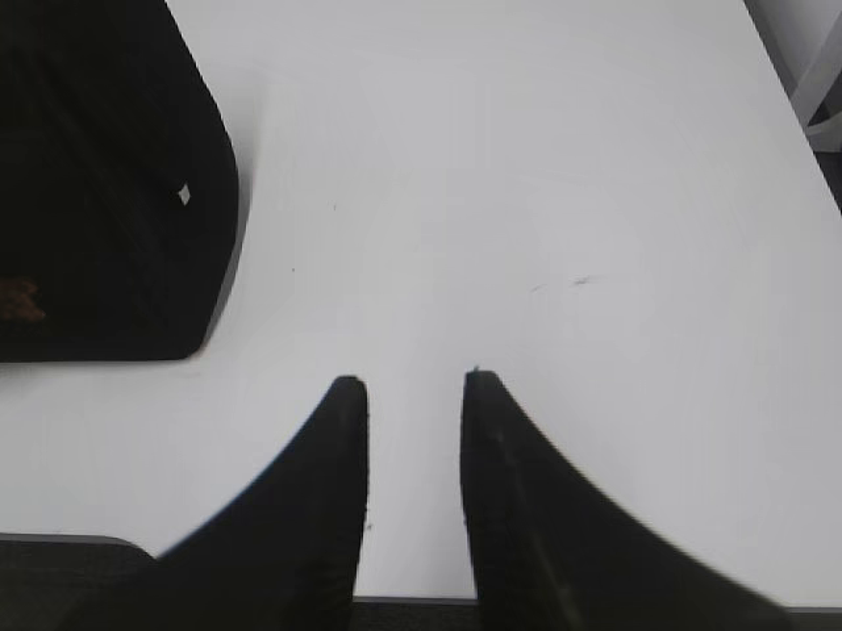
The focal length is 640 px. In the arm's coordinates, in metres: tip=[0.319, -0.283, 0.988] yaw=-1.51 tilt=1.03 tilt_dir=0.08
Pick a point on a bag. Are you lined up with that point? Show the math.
Bag: pixel (112, 184)
Where the gripper would land if lowered vertically: (427, 606)
Offset right in the image ~ -0.135 m
Offset up in the image ~ 0.157 m
Image right, in the arm's axes = (cos(yaw), sin(yaw)) = (cos(-1.51), sin(-1.51)) = (0.061, -0.998)
Image up, in the arm's axes = (-sin(yaw), cos(yaw)) = (0.998, 0.061)
Move = offset right * image right + offset up * image up = -0.135 * (0.061, -0.998) + 0.157 * (0.998, 0.061) = (0.148, 0.144) m
Target = tip + move = (0.319, -0.283) + (0.148, 0.144) = (0.467, -0.139) m
Length of the move = sqrt(0.148**2 + 0.144**2) = 0.206 m
Lined up (within 0.02 m)? 0.206 >= 0.02, so no
